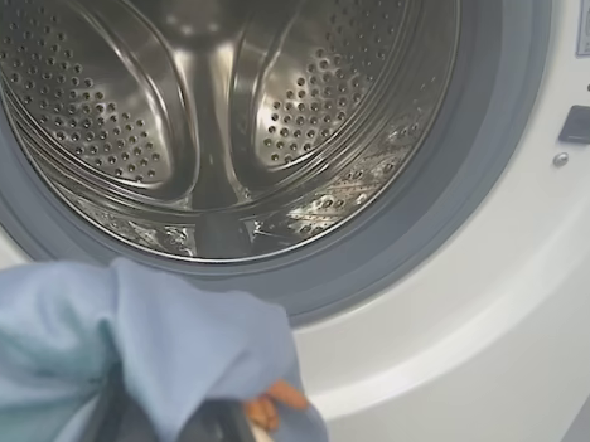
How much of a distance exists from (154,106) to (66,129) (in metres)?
0.097

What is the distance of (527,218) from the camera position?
41.4 cm

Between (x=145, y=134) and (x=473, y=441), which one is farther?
(x=145, y=134)

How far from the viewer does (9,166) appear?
1.044ft

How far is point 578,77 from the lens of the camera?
37.3 cm

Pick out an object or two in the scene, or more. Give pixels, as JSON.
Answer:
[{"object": "blue printed clothes", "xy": [10, 365]}]

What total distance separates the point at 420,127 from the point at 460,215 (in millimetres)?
67

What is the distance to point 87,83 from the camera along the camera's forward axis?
593 mm

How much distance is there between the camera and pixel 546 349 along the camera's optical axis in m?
0.452

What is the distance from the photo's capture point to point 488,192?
400mm

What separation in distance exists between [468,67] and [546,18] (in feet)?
0.155

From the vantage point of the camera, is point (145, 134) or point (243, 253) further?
point (145, 134)

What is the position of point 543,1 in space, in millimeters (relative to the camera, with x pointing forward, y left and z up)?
(347, -125, 112)

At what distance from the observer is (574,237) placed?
1.374 ft

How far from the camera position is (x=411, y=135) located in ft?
1.438

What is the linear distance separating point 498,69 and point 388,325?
0.174 meters

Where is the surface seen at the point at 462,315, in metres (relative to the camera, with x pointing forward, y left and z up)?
(0.440, -0.109, -0.064)
